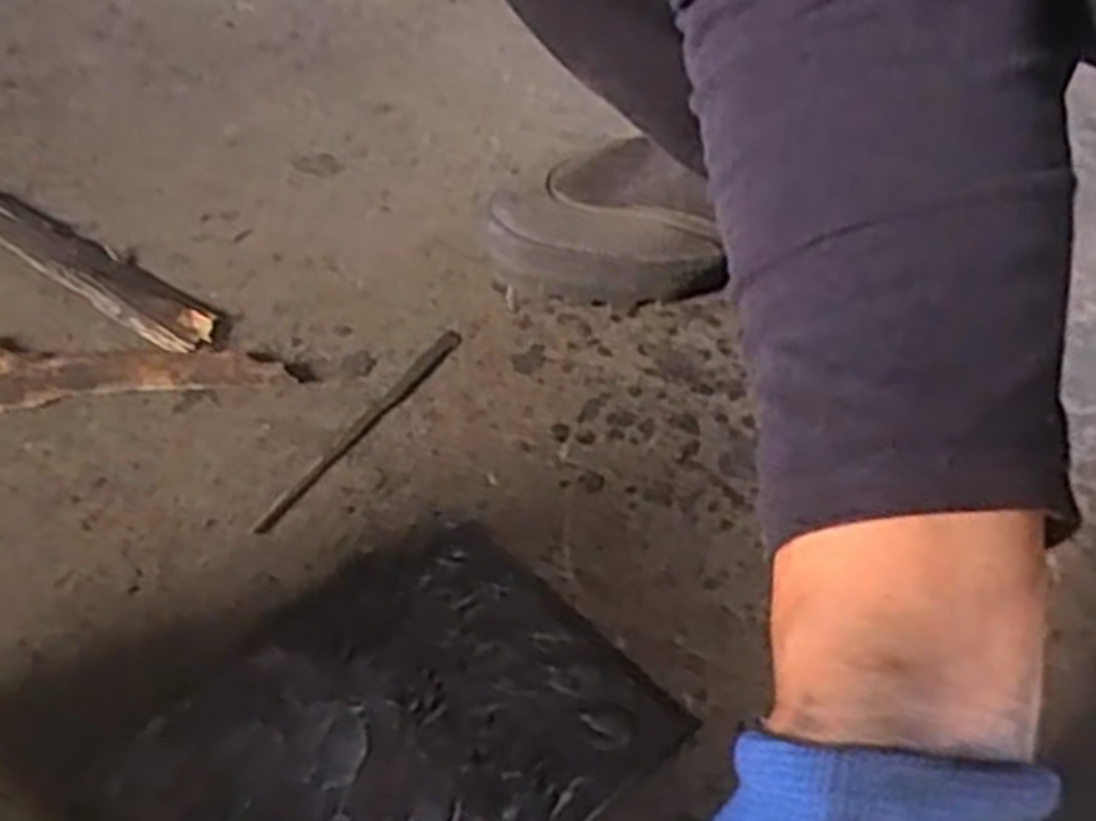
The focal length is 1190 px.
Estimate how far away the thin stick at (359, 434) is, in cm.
54.8
